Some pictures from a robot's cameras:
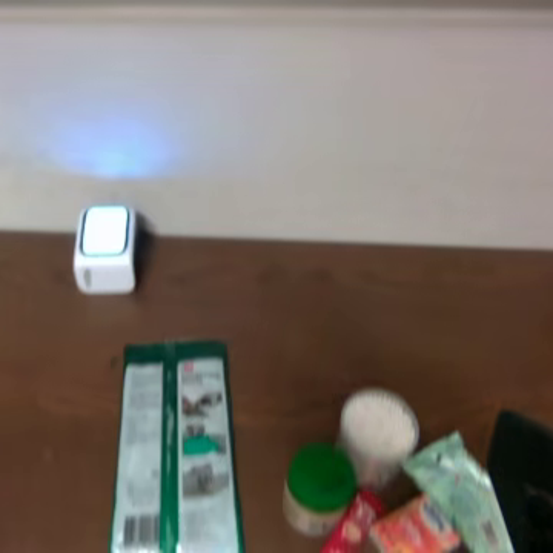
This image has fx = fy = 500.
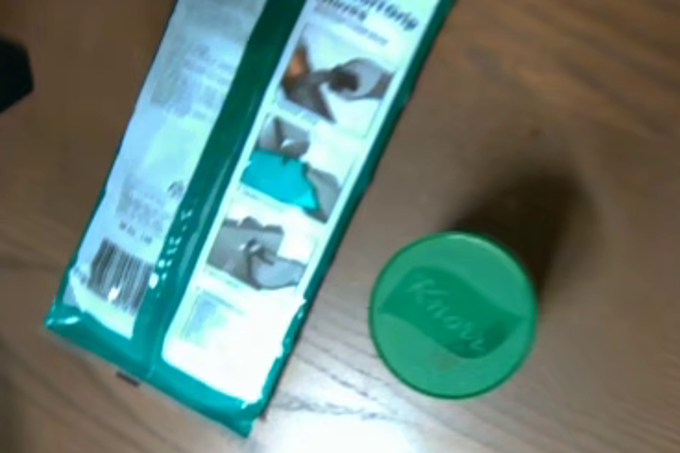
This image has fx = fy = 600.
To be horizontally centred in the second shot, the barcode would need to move right.
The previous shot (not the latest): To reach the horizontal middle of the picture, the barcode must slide right.
